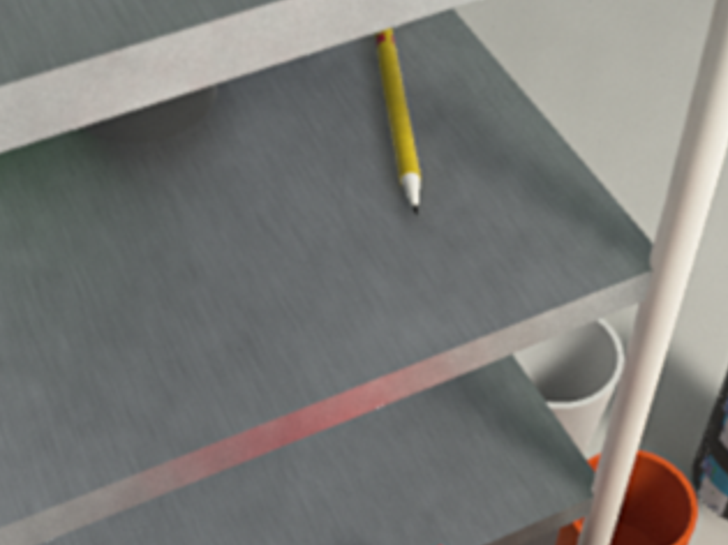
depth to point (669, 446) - 73 cm
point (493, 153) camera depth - 45 cm
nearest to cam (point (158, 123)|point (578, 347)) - point (158, 123)
